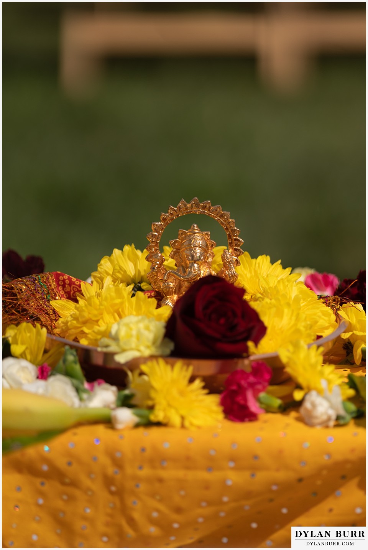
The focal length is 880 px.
range to the golden ganesh statue	73.2 cm.
the white carnation near (317, 410) z-depth	58.2 cm.
the pink carnation near (245, 392) distance to camera	59.4 cm.
the spot at (240, 466) distance from viewpoint	57.6 cm.
depth at the spot at (291, 358)	60.0 cm.
distance from camera to the spot at (139, 308)	66.8 cm.
distance from camera to the spot at (271, 429)	58.5 cm.
the white carnation near (317, 410) → the golden ganesh statue near (191, 251) length	20.4 cm.
